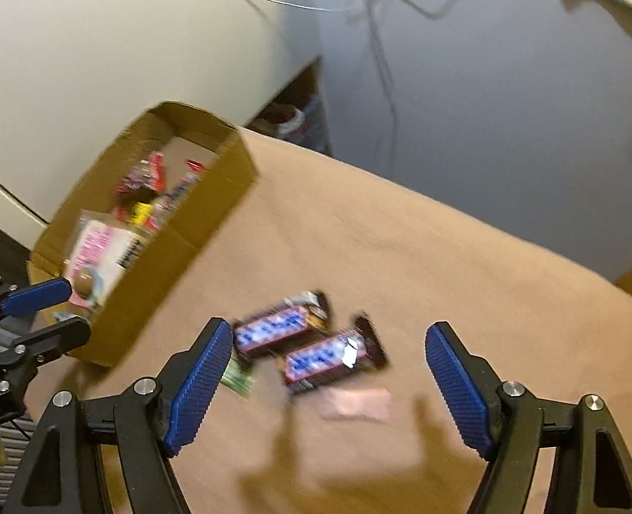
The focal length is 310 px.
The z-distance from the camera to point (258, 436) is twenty centimetres.
The z-distance from the camera to point (312, 107) is seventy-two centimetres.
The z-distance from the camera to point (441, 118) is fifty-eight centimetres.
The z-distance from the camera to point (159, 83) is thirty-four centimetres.
The z-distance from the camera to point (371, 26) is forty-seven centimetres.
The z-distance from the camera to point (145, 6) is twenty-five centimetres.
A string stretched from point (145, 6) to point (312, 107) would measure fifty-two centimetres.
Along the camera's viewing axis, point (345, 302) is twenty-three centimetres out.
